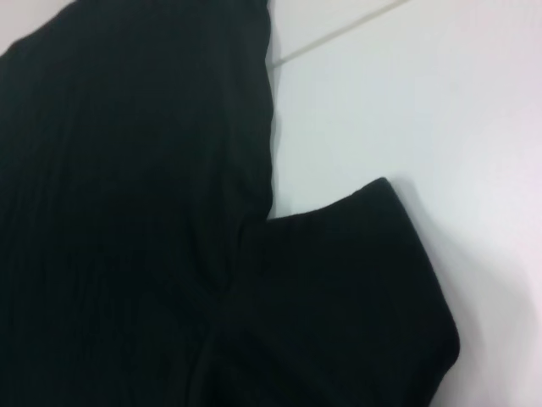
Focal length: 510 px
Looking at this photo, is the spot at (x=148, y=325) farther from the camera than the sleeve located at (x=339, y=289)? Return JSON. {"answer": true}
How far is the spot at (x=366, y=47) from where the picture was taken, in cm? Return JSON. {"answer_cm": 32.2}
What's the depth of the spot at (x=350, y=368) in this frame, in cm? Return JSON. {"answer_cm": 23.3}
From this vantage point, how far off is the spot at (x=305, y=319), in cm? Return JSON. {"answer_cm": 25.8}
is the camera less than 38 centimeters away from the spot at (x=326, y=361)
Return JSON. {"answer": true}
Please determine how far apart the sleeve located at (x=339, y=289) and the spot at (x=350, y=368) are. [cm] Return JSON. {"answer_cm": 4.0}
